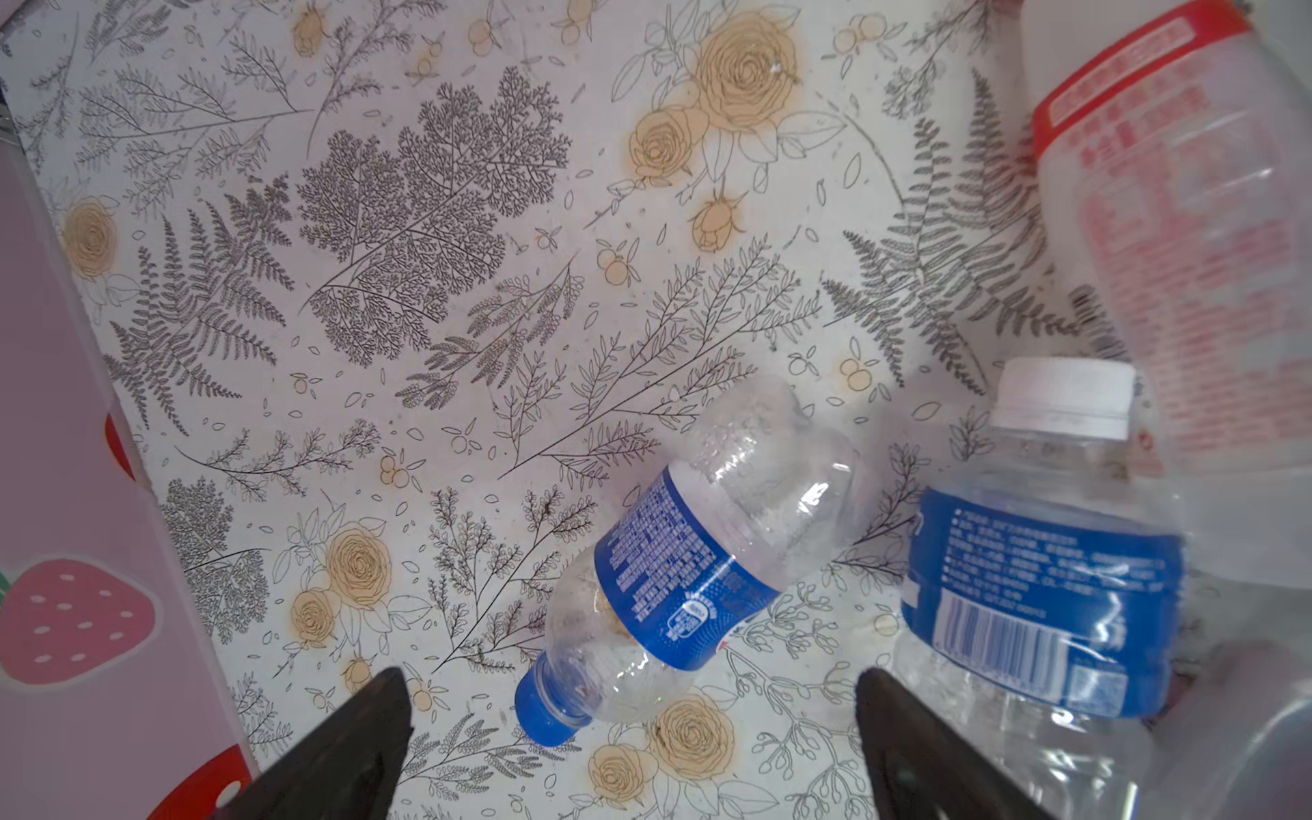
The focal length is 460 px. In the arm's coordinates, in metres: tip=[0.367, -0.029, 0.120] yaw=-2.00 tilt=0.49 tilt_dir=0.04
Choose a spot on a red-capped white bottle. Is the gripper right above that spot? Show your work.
Red-capped white bottle: pixel (1172, 115)
Spot straight below the gripper: (671, 599)
Gap right in the image ≈ 0.130 m
Gap up in the image ≈ 0.128 m
Image right, in the arm's axes = (cos(yaw), sin(yaw)) = (cos(-2.00), sin(-2.00)) = (-0.416, -0.909)
Image up, in the arm's axes = (-sin(yaw), cos(yaw)) = (0.909, -0.416)
Move = gap right × image right + gap up × image up = 0.130 × (-0.416, -0.909) + 0.128 × (0.909, -0.416) = (0.062, -0.171) m
New position = tip + move = (0.367, -0.029) + (0.062, -0.171) = (0.429, -0.200) m
Distance to move = √(0.062² + (-0.171)²) = 0.182 m
Lined up (within 0.02 m)? 0.182 ≥ 0.02, so no
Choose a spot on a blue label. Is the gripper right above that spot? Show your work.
Blue label: pixel (1045, 605)
Spot straight below the gripper: (671, 599)
Gap right in the image ≈ 0.100 m
Gap up in the image ≈ 0.008 m
Image right, in the arm's axes = (cos(yaw), sin(yaw)) = (cos(-2.00), sin(-2.00)) = (-0.416, -0.909)
Image up, in the arm's axes = (-sin(yaw), cos(yaw)) = (0.909, -0.416)
Move = gap right × image right + gap up × image up = 0.100 × (-0.416, -0.909) + 0.008 × (0.909, -0.416) = (-0.034, -0.094) m
New position = tip + move = (0.367, -0.029) + (-0.034, -0.094) = (0.333, -0.123) m
Distance to move = √((-0.034)² + (-0.094)²) = 0.100 m
Lined up (within 0.02 m)? 0.100 ≥ 0.02, so no
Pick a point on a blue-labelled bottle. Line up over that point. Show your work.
Blue-labelled bottle: pixel (740, 519)
Spot straight below the gripper: (671, 599)
Gap right in the image ≈ 0.020 m
Gap up in the image ≈ 0.023 m
Image right, in the arm's axes = (cos(yaw), sin(yaw)) = (cos(-2.00), sin(-2.00)) = (-0.416, -0.909)
Image up, in the arm's axes = (-sin(yaw), cos(yaw)) = (0.909, -0.416)
Move = gap right × image right + gap up × image up = 0.020 × (-0.416, -0.909) + 0.023 × (0.909, -0.416) = (0.013, -0.028) m
New position = tip + move = (0.367, -0.029) + (0.013, -0.028) = (0.380, -0.057) m
Distance to move = √(0.013² + (-0.028)²) = 0.031 m
Lined up before moving (within 0.02 m)? 0.031 ≥ 0.02, so no
